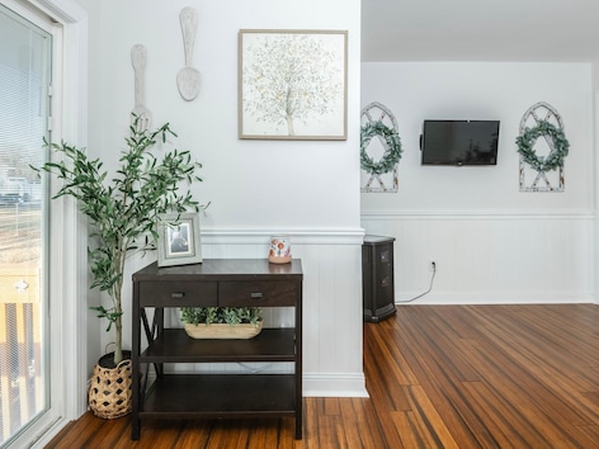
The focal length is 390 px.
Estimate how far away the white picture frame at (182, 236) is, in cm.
203.7
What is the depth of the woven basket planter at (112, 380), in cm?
203.3
